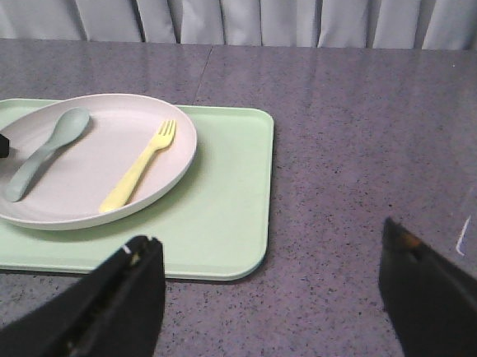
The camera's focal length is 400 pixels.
The pale teal spoon at 44,150 would vanish from the frame earliest under a pan in which direction, left or right? -> Right
Suppose a robot drags the plate at 91,164 a little to the left. Relative to the image, is that away from the centre or toward the centre? -> Away from the centre
If a finger tracing straight across the picture must touch the pale teal spoon at 44,150 before the yellow fork at 140,169, does it start from the right or left? -> Left
